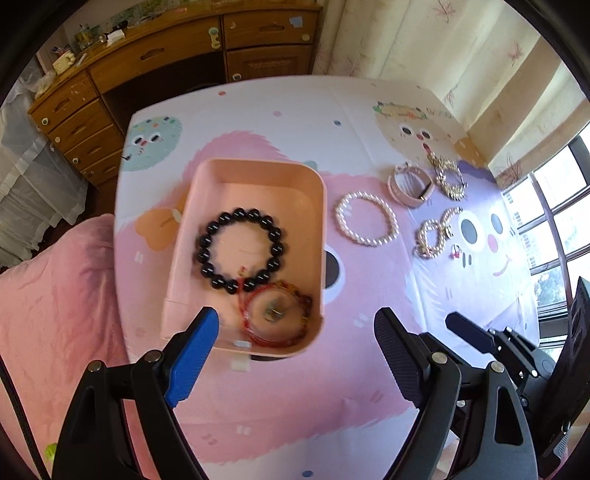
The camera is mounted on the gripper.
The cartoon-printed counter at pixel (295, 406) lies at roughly 190 mm from the camera.
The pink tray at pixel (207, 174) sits 216 mm from the camera.
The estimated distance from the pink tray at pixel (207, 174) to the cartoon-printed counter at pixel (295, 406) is 256 mm.
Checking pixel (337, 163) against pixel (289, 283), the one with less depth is pixel (289, 283).
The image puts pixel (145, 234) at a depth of 225 mm.
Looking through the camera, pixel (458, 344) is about 220 mm away.
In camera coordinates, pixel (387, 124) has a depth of 313 mm.
